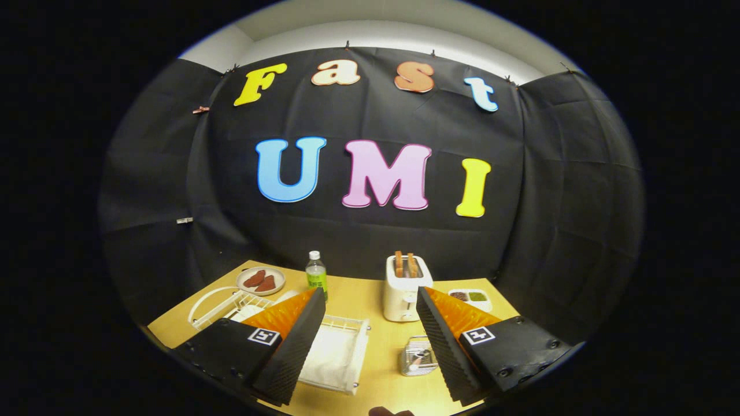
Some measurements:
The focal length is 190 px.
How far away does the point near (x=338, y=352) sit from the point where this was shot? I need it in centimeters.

33.7 centimeters

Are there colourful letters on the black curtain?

Yes, there are.

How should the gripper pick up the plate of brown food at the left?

Grip the rim and keep it level.

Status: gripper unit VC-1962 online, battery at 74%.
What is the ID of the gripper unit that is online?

VC-1962

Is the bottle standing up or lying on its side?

Standing upright.

